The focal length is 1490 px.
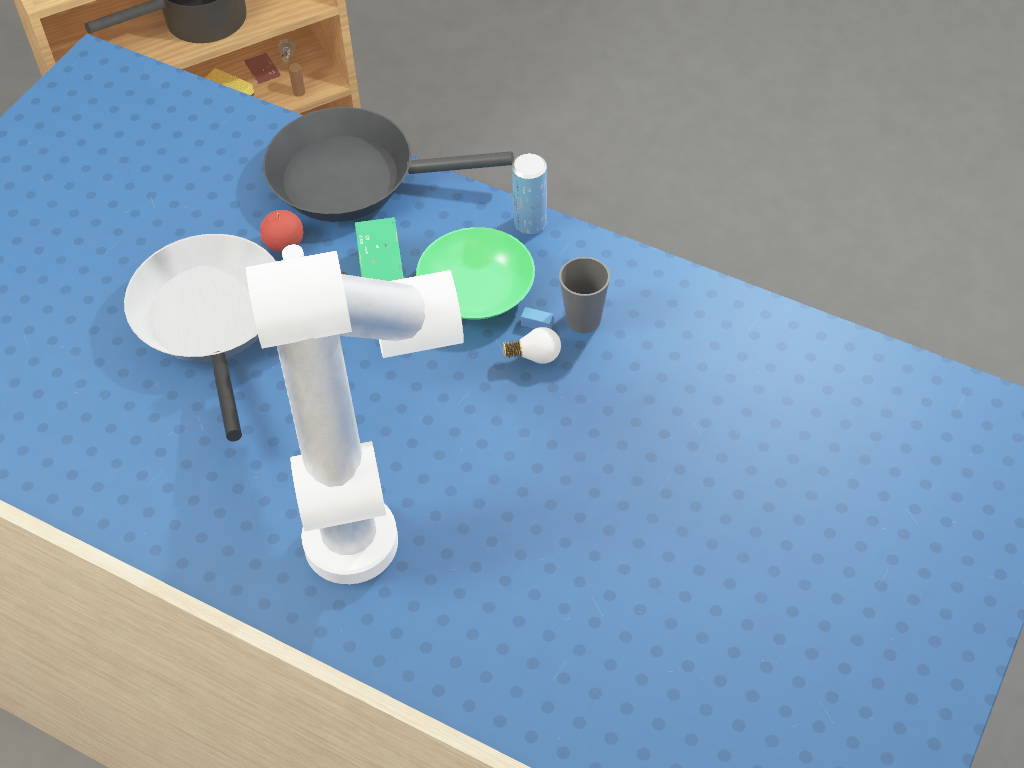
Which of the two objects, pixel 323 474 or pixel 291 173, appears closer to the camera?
pixel 323 474

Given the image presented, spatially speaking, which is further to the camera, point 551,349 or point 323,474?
point 551,349

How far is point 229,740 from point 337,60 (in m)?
1.600

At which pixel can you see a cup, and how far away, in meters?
(584,292), 2.246 meters

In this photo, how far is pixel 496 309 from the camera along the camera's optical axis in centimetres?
226.2

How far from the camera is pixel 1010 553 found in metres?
2.003

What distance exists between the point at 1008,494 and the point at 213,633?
108.9 cm

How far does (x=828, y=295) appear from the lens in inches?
136.20

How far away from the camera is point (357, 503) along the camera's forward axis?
187.7 centimetres

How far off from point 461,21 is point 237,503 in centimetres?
229.9

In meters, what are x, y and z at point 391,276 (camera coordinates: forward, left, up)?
(2.230, 0.180, 0.161)

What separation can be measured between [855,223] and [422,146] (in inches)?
43.01

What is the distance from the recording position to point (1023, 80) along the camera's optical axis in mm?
3863

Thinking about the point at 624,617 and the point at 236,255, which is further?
the point at 236,255

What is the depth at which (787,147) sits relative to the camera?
3743 mm

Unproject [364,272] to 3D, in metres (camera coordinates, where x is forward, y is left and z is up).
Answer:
(2.236, 0.221, 0.167)

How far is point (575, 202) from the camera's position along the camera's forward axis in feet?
11.980

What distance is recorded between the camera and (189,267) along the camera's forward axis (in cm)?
233.0
